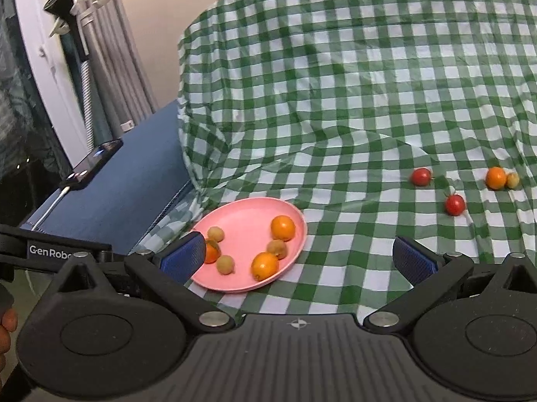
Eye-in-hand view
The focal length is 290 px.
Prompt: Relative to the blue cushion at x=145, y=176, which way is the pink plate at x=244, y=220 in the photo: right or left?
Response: Right

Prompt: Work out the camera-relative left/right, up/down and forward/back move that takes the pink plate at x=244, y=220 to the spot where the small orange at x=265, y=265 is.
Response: Right: 5.0 centimetres / down: 3.7 centimetres / back: 12.4 centimetres

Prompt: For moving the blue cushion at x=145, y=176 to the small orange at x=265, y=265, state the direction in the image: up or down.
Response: Down

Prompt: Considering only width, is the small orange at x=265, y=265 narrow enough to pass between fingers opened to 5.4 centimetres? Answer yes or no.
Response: Yes

